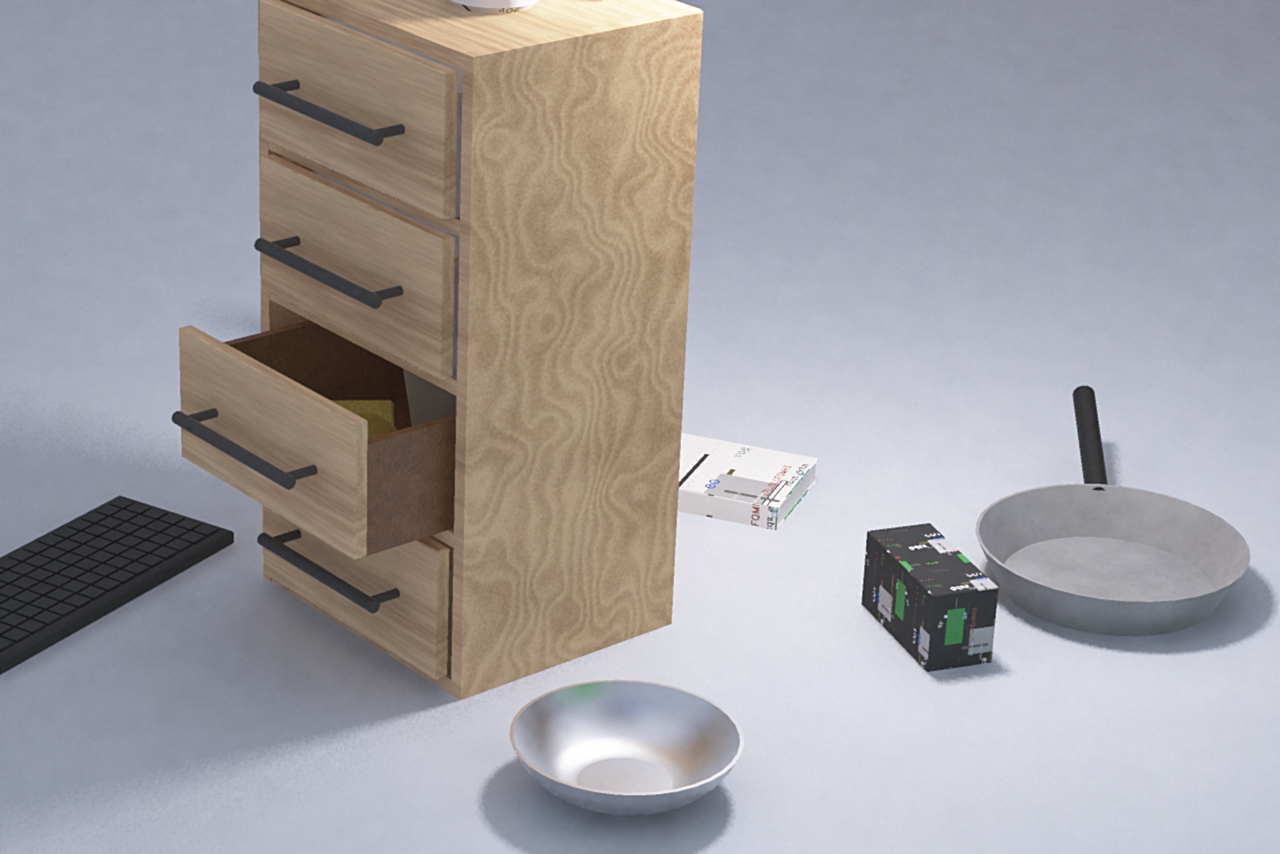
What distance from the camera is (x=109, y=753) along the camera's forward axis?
2.311 metres

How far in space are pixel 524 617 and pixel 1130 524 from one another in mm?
624

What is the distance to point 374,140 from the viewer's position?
2.243m

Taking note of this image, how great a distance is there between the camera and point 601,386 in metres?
2.402

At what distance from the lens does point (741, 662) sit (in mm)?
2493

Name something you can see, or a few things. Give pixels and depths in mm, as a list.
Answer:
- pan [1109,549]: 2715 mm

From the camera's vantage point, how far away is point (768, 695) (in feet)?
8.011

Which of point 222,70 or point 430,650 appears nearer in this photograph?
point 430,650

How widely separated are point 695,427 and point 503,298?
669 millimetres

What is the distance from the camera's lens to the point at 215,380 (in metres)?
2.406

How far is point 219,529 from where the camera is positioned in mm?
2653

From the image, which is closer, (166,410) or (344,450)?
(344,450)

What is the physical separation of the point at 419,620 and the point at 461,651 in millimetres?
44

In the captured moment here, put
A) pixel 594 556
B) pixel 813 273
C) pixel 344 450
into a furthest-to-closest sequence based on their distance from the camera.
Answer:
1. pixel 813 273
2. pixel 594 556
3. pixel 344 450

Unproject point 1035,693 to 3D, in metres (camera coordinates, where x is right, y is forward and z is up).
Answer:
(0.324, 2.464, -0.219)

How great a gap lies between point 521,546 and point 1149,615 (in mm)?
549

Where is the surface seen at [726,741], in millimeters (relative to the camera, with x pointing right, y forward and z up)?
(66, 2305, -241)

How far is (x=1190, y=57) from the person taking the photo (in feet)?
13.865
